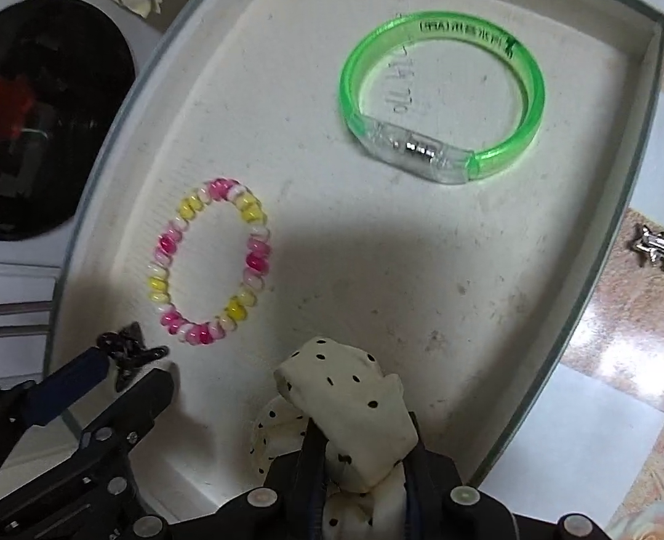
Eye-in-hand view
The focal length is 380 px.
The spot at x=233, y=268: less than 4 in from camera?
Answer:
no
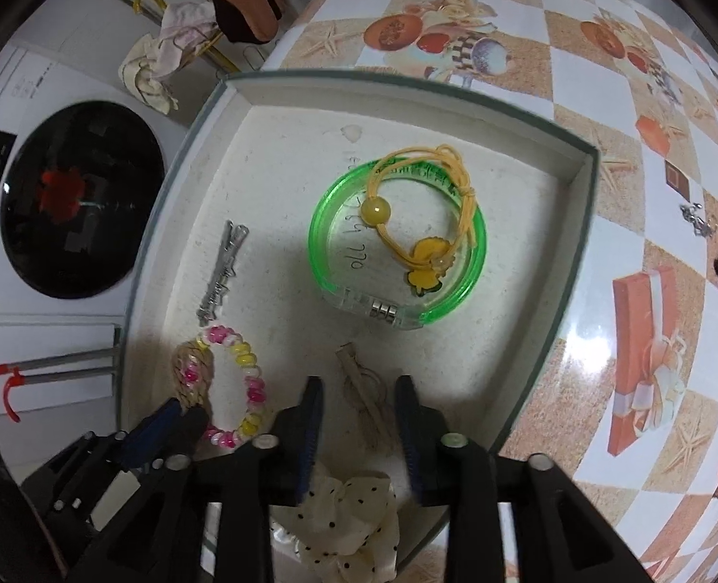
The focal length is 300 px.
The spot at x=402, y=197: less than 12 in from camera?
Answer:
yes
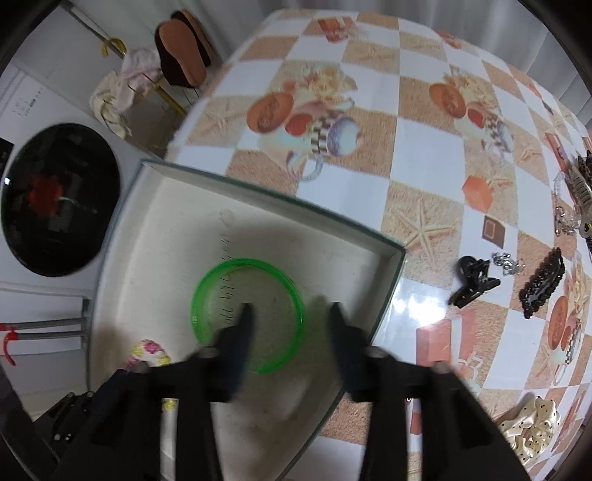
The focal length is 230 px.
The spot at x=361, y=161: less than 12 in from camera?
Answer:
yes
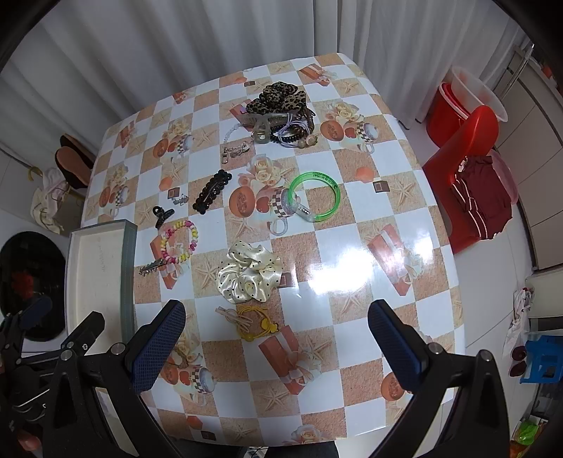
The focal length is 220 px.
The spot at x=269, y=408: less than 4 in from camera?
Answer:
no
